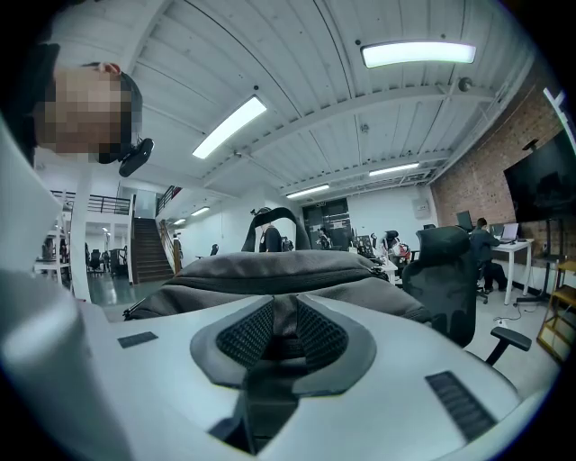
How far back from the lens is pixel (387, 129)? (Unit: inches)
69.1 in
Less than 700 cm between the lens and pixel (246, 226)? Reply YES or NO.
YES
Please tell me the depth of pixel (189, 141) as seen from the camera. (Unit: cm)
170.4 cm
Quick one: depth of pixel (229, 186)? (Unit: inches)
140.6 in
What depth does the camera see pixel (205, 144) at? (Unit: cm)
141.1 cm
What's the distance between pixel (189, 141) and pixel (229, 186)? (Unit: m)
1.883 m
